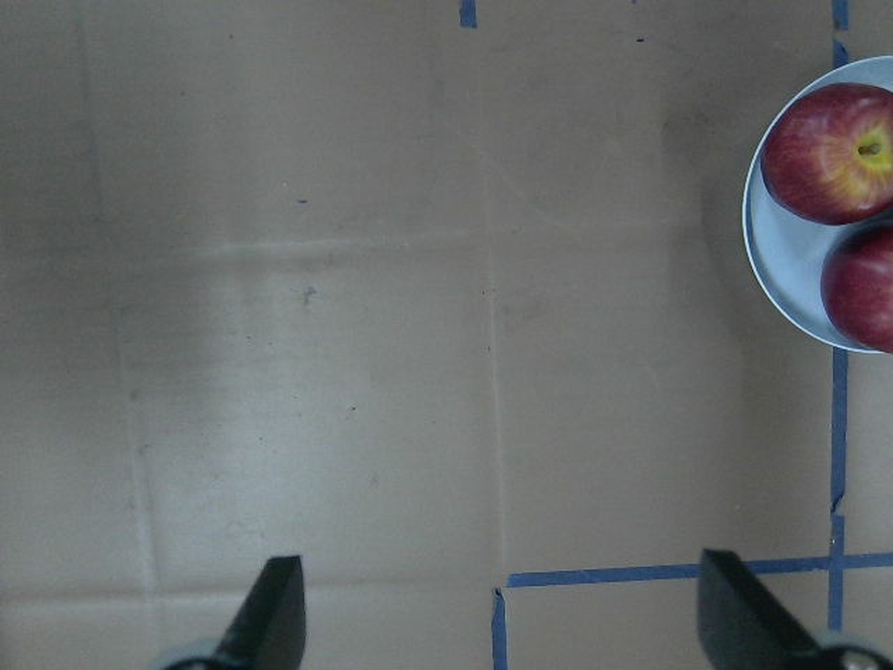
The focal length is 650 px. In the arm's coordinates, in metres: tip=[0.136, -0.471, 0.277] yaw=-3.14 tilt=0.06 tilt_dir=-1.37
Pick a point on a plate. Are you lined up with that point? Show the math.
Plate: at (789, 247)
Spot straight below the gripper: (474, 400)
Error right in the image ≈ 0.204 m
Error up in the image ≈ 0.096 m
Image right, in the arm's axes = (cos(yaw), sin(yaw)) = (cos(-3.14), sin(-3.14)) = (-1.000, -0.002)
Image up, in the arm's axes = (-sin(yaw), cos(yaw)) = (0.002, -1.000)
Move = error right × image right + error up × image up = 0.204 × (-1.000, -0.002) + 0.096 × (0.002, -1.000) = (-0.204, -0.096) m
Target = tip + move = (0.136, -0.471) + (-0.204, -0.096) = (-0.068, -0.567) m
Distance to move = √((-0.204)² + (-0.096)²) = 0.225 m
Lined up (within 0.02 m)? 0.225 ≥ 0.02, so no
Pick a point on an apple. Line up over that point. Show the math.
Apple: at (826, 161)
Spot straight below the gripper: (474, 400)
Error right in the image ≈ 0.192 m
Error up in the image ≈ 0.138 m
Image right, in the arm's axes = (cos(yaw), sin(yaw)) = (cos(-3.14), sin(-3.14)) = (-1.000, -0.002)
Image up, in the arm's axes = (-sin(yaw), cos(yaw)) = (0.002, -1.000)
Move = error right × image right + error up × image up = 0.192 × (-1.000, -0.002) + 0.138 × (0.002, -1.000) = (-0.192, -0.138) m
Target = tip + move = (0.136, -0.471) + (-0.192, -0.138) = (-0.056, -0.609) m
Distance to move = √((-0.192)² + (-0.138)²) = 0.236 m
Lined up already (within 0.02 m)? 0.236 ≥ 0.02, so no
